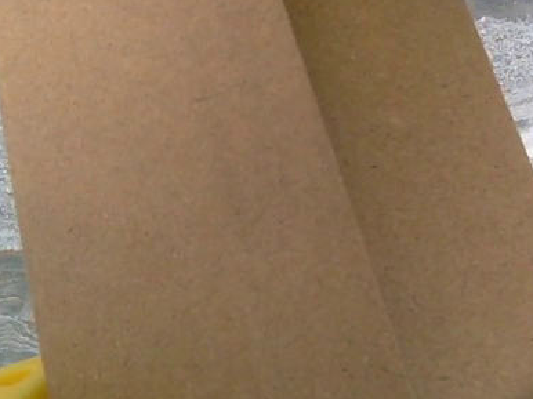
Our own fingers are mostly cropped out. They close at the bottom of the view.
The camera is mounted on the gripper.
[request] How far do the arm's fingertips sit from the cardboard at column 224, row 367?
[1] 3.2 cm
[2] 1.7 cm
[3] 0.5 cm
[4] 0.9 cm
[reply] 1
